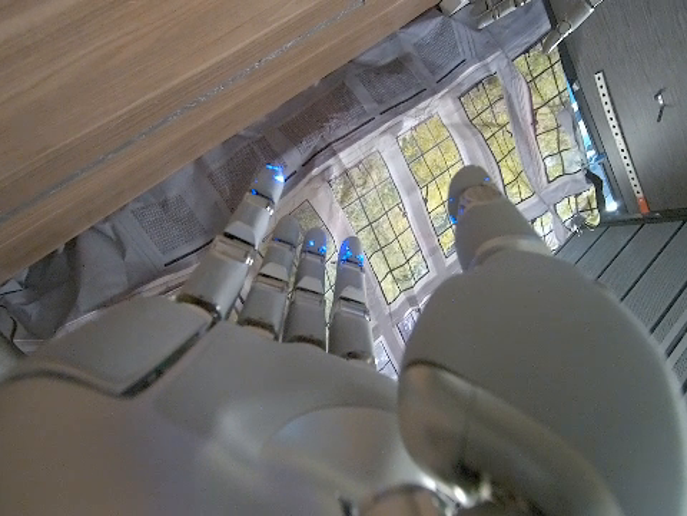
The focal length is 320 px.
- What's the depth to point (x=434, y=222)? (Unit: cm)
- Roughly 91.6 centimeters from the viewpoint.
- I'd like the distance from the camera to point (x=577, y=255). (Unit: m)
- Maybe 2.256 meters.
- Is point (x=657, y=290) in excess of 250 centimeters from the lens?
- No.
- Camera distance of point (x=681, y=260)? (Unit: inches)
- Depth: 68.6 inches.
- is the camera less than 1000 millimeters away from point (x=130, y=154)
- Yes.
